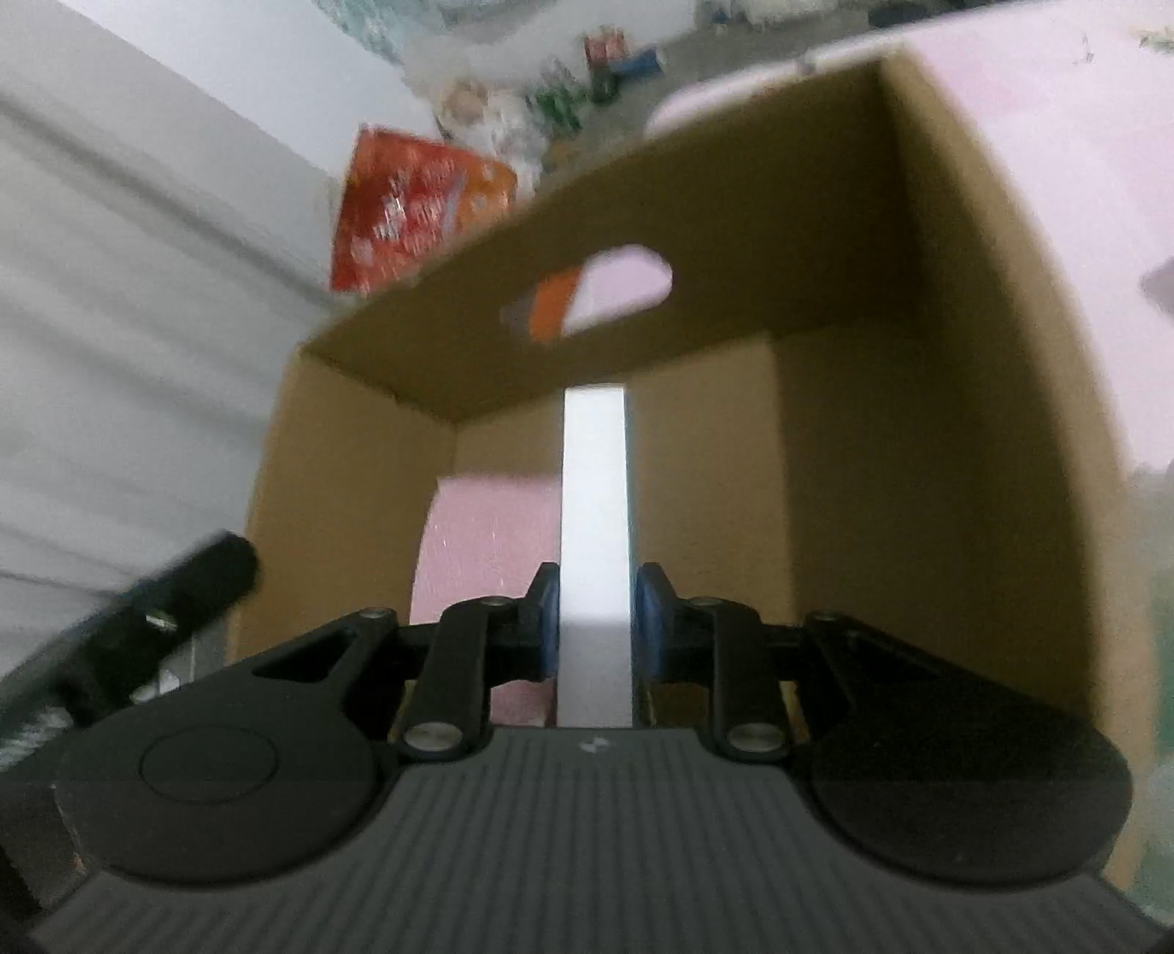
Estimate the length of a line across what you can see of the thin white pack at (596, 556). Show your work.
Physical span ≈ 1.7 cm
Edge pixels: (560, 556), (633, 557)
Apparent span = √((633 - 560)² + (557 - 556)²) = 73 px
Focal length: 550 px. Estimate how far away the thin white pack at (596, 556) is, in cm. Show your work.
Depth = focal length · physical span / apparent span = 550 · 1.7 / 73 = 12.8 cm
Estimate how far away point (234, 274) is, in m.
1.130
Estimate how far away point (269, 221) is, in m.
1.263
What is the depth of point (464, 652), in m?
0.080
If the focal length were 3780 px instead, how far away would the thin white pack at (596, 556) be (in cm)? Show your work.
Depth = focal length · physical span / apparent span = 3780 · 1.7 / 73 = 88.0 cm
